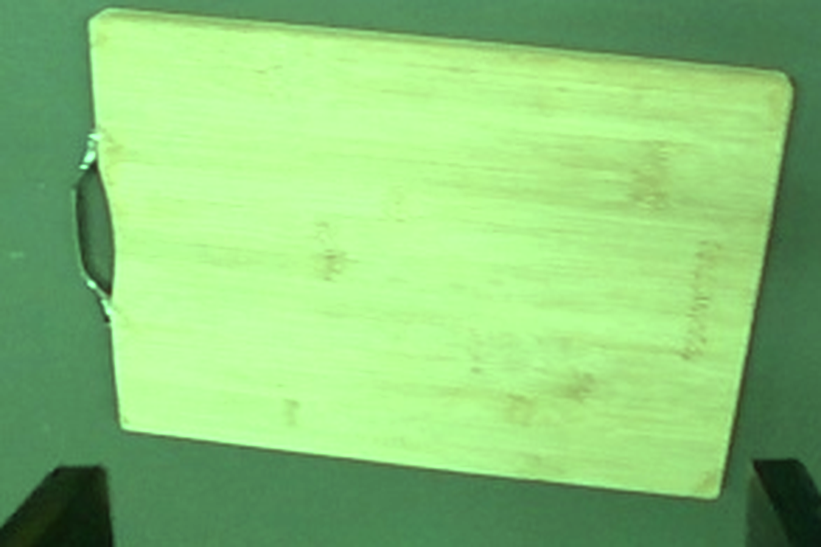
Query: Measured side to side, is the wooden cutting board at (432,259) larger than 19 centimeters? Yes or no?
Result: yes
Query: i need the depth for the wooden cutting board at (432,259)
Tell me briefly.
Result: Somewhere near 54.3 centimeters.
